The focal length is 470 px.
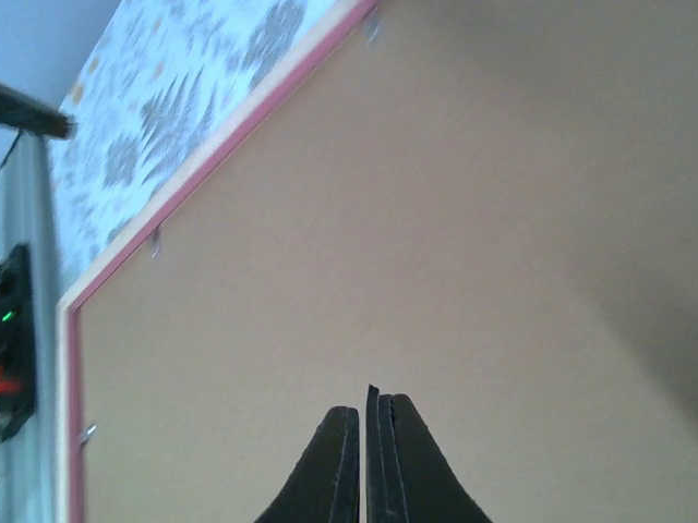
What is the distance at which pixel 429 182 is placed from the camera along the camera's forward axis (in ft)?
0.649

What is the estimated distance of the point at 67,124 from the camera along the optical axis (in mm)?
111

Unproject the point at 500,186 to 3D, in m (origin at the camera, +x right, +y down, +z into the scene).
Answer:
(0.058, -0.029, 0.179)

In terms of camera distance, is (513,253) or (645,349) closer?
(645,349)

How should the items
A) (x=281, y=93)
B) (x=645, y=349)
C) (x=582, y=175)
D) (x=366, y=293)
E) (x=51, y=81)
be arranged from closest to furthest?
(x=645, y=349)
(x=582, y=175)
(x=366, y=293)
(x=281, y=93)
(x=51, y=81)

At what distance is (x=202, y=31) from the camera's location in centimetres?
36.7

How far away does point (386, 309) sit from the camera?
0.647 feet

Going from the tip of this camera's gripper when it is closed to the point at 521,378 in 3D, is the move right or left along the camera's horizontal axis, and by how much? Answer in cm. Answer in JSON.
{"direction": "right", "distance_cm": 5.6}

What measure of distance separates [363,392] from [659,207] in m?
0.125

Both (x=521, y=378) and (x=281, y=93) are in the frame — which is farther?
(x=281, y=93)

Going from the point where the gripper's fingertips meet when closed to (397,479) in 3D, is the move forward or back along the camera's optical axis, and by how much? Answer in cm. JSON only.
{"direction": "back", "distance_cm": 3.5}

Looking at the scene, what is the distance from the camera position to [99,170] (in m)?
0.434

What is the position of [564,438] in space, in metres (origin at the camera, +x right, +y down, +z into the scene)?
(0.068, 0.056, 0.145)

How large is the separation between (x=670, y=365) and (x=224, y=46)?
0.334 m

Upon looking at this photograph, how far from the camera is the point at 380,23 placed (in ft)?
0.791

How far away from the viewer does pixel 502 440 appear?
15.7cm

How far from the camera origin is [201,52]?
0.361 m

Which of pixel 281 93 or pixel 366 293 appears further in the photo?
pixel 281 93

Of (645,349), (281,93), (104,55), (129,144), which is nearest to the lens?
(645,349)

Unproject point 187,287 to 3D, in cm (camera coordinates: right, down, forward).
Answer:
(-10.0, 1.6, 29.0)

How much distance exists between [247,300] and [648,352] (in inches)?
7.19

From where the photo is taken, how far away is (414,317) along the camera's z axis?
18.8 centimetres

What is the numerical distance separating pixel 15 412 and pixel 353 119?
387 millimetres

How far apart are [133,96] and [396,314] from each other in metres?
0.358

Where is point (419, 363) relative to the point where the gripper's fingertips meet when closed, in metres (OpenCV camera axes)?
(0.025, 0.005, 0.088)

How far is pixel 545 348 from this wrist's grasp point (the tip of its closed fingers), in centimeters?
8.7

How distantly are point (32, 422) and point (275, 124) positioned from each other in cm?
32.9
